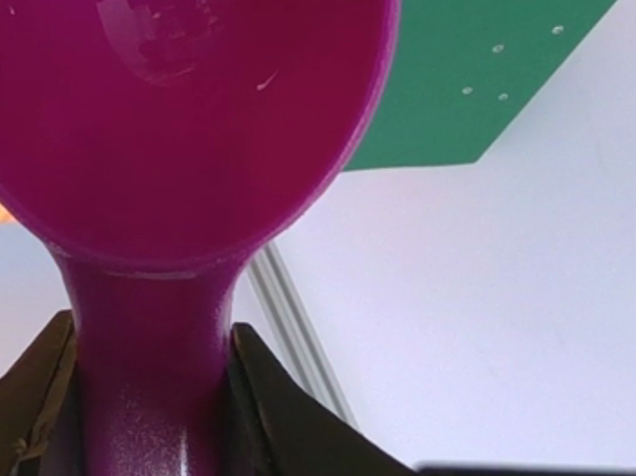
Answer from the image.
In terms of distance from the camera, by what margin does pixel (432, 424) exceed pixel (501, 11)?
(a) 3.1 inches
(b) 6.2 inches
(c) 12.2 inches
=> (c)
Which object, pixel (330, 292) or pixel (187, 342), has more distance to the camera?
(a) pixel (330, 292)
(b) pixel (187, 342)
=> (a)
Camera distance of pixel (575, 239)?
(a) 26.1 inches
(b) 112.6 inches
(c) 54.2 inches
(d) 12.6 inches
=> (a)
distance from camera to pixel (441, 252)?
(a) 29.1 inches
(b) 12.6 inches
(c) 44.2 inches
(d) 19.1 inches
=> (a)
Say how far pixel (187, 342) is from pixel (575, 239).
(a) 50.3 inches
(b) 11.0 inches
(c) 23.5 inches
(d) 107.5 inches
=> (c)
